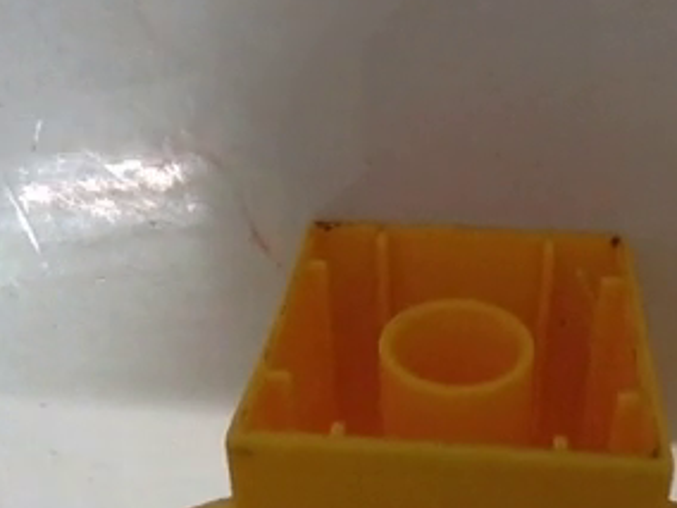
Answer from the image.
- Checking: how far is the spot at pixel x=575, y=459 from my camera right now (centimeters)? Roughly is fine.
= 7
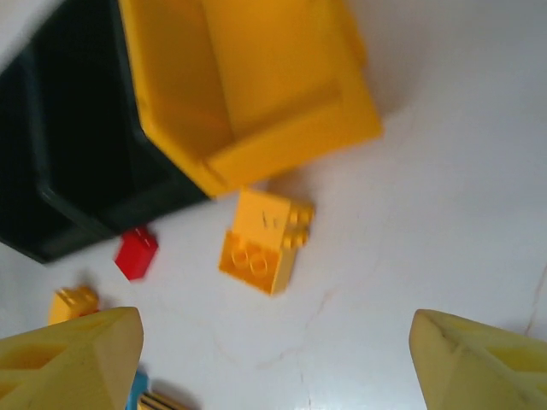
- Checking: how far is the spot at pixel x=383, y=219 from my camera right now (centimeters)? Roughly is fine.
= 20
